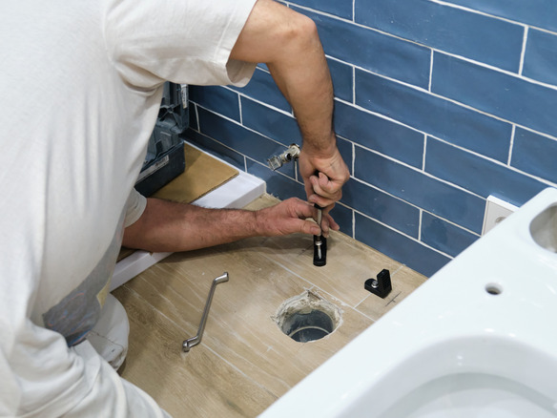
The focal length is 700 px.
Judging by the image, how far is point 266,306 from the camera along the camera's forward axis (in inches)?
53.1

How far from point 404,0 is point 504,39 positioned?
0.17 meters

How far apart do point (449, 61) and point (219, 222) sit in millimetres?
596

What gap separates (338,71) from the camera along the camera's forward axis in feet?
4.07

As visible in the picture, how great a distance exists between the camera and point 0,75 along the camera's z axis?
88cm

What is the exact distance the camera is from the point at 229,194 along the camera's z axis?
1600 mm

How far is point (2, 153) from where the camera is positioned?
2.80 feet

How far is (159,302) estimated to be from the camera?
1.40 m

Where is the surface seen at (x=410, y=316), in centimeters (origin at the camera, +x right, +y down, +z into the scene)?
(15, 12, 78)

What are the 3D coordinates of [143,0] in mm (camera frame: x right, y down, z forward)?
(-176, -272, 922)

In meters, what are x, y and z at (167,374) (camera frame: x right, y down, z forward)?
(-0.20, 0.29, 1.25)

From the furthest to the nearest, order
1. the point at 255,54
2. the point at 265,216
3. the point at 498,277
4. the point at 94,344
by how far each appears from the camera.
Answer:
the point at 265,216, the point at 94,344, the point at 255,54, the point at 498,277

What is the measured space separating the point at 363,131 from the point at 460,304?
559mm

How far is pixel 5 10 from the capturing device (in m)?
0.95

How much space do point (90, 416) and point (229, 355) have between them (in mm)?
354

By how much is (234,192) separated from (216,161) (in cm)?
13

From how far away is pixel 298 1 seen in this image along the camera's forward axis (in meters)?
1.24

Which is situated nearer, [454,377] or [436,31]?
[454,377]

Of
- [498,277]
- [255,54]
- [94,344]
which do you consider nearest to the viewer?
[498,277]

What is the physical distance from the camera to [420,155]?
121 cm

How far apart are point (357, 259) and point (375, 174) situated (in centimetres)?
20

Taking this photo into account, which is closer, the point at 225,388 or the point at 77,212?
the point at 77,212

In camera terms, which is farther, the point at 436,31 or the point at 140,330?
the point at 140,330
